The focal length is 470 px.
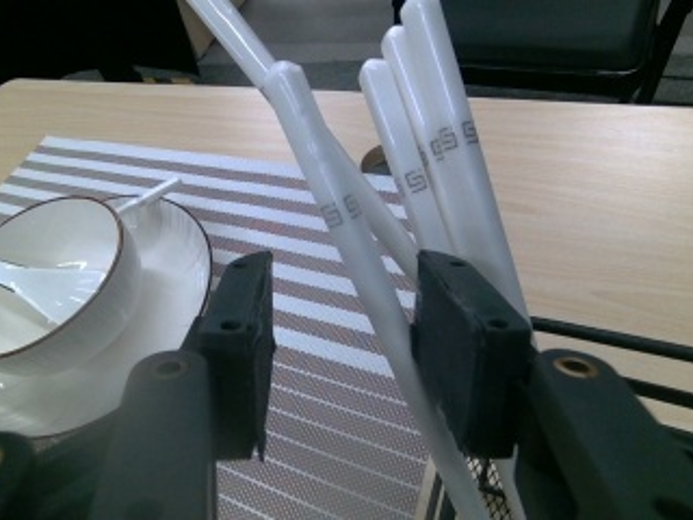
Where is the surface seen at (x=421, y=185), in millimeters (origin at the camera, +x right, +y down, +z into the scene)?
(17, -17, 111)

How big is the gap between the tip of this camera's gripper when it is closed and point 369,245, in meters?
0.024

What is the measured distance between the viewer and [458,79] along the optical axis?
4.12 inches

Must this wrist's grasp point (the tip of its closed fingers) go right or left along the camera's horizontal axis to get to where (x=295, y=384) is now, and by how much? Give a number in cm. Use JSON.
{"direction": "left", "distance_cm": 2.8}

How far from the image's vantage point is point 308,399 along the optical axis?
10.34 inches

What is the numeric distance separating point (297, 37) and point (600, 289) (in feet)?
5.827

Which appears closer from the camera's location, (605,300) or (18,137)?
(605,300)

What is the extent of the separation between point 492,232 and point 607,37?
2.772 feet

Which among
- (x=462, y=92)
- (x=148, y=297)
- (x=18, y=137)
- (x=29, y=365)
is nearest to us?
(x=462, y=92)

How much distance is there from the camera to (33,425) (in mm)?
256

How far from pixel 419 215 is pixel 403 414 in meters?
0.174

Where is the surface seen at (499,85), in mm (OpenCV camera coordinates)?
(264, -304, 843)

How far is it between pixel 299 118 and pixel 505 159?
0.956 feet

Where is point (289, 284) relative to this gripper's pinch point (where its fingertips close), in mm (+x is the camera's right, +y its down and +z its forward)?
(-37, 8, 198)

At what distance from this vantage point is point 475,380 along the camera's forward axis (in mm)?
75

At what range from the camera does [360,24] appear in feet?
5.788

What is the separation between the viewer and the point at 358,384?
10.38 inches

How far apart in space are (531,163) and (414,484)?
22.9 cm

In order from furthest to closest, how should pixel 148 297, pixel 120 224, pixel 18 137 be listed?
pixel 18 137 > pixel 148 297 > pixel 120 224

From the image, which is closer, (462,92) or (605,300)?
(462,92)

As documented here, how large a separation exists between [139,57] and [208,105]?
127.1cm

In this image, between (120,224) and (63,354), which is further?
(120,224)

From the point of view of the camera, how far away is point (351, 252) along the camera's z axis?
0.302 feet

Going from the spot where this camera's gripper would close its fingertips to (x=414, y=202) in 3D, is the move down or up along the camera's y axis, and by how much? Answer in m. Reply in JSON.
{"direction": "up", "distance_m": 0.021}

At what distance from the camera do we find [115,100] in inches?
19.47

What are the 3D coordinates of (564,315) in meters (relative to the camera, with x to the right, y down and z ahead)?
(0.120, 0.031, 0.272)

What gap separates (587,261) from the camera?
0.289 m
